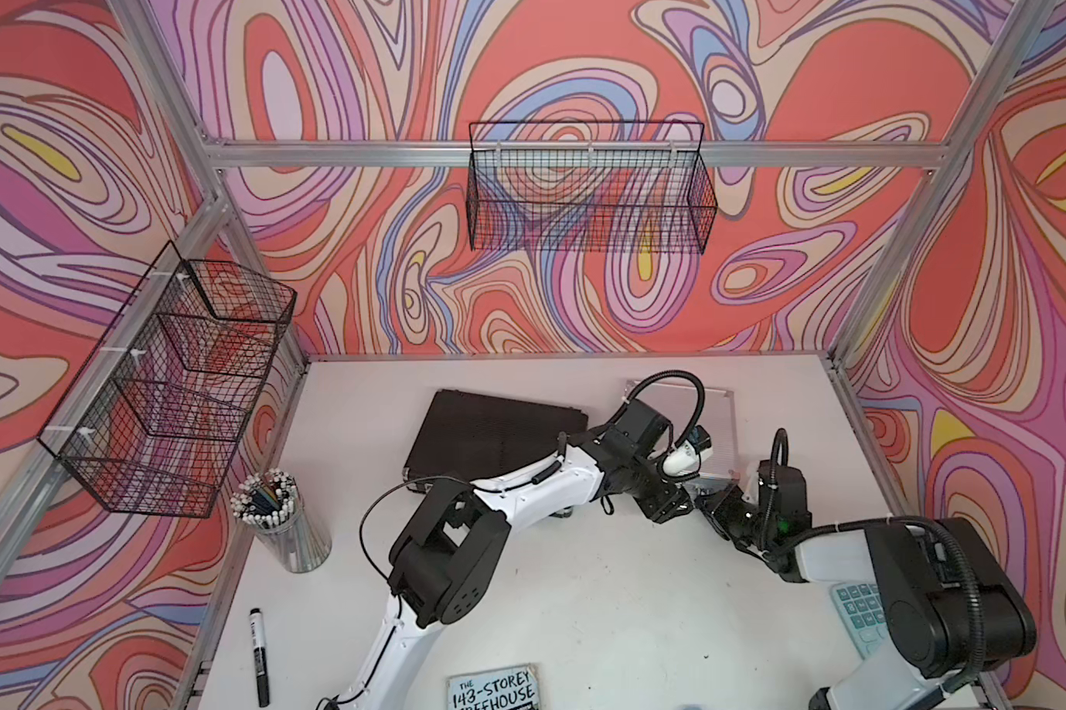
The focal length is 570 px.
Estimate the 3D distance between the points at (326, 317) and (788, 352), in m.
1.003
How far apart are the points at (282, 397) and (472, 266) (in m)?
0.499
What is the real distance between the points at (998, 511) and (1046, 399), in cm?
18.0
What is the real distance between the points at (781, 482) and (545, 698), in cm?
44.8
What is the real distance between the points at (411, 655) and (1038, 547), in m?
0.829
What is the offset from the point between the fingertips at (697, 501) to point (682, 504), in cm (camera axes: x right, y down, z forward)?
-6.2, -2.1, -15.2
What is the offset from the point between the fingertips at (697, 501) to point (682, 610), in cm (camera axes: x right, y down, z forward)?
-5.1, 15.3, -10.1
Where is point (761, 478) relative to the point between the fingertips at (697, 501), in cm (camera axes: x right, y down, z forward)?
3.9, -6.3, -18.9
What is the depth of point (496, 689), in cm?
78.2
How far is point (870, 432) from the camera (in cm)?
115.3
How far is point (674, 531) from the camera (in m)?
0.961
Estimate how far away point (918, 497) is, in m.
1.021
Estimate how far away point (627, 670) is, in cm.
82.6
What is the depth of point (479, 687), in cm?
78.6
